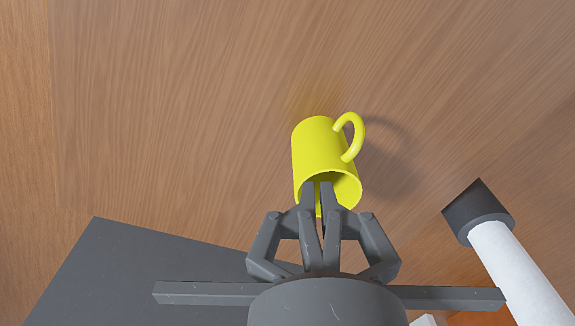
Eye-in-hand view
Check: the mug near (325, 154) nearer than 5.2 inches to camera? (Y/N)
N
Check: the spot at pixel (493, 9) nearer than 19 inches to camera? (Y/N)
Y
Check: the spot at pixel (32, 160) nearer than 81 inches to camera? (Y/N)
Y
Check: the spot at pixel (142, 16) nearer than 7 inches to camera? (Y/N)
N
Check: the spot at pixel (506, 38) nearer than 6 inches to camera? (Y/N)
N
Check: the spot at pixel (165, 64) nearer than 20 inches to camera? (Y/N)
Y
